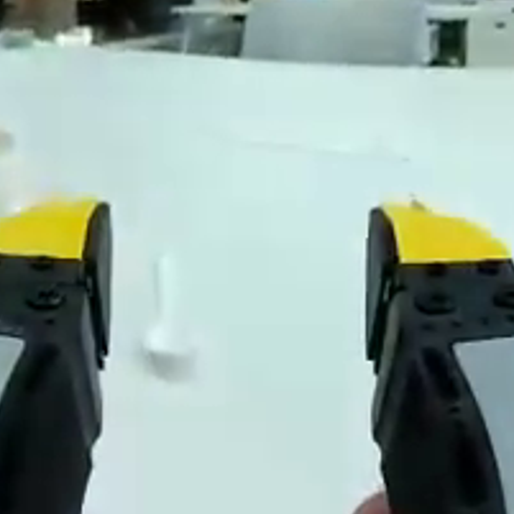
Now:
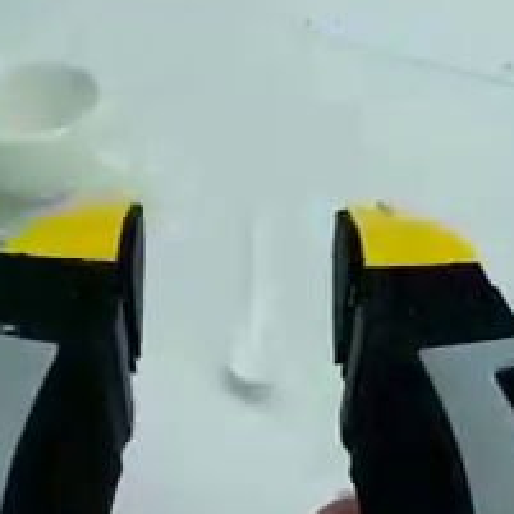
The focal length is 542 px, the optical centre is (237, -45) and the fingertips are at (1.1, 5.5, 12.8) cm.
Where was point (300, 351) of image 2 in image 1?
[223, 336]
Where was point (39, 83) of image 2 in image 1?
out of view
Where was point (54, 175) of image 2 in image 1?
out of view
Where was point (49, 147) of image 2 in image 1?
out of view
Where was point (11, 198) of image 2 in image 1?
out of view
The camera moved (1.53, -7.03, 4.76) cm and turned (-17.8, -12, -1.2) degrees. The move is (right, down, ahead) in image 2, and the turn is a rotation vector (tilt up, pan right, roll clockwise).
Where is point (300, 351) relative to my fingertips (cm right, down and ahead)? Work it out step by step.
Match in image 1: (223, 336)
Lens distortion: too large to triangulate
Depth by eye: about 20.4 cm
Right of the camera: about 3.0 cm
Down from the camera: about 18.7 cm
From the fingertips = (right, down, depth) - fingertips = (3.0, 18.7, 20.4) - (1.1, 5.5, 12.8) = (1.9, 13.2, 7.6) cm
Between the fingers? no
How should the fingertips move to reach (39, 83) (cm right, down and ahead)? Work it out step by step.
Match in image 1: out of view, so can't triangulate
Depth by eye: about 34.2 cm
Right of the camera: about -13.4 cm
Down from the camera: about 8.6 cm
From the fingertips = (right, down, depth) - fingertips = (-13.4, 8.6, 34.2) - (1.1, 5.5, 12.8) = (-14.5, 3.1, 21.4) cm
Between the fingers? no
